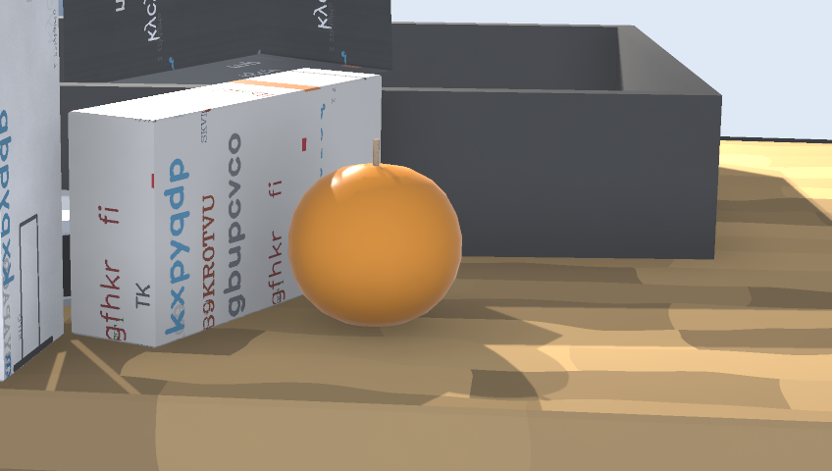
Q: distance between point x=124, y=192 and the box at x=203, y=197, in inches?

about 1.3 inches

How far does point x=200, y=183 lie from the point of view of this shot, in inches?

about 30.5 inches

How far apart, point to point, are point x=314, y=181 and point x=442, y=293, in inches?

about 3.4 inches

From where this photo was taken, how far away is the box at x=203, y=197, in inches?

about 30.6 inches

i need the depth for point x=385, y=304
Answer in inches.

about 30.5 inches

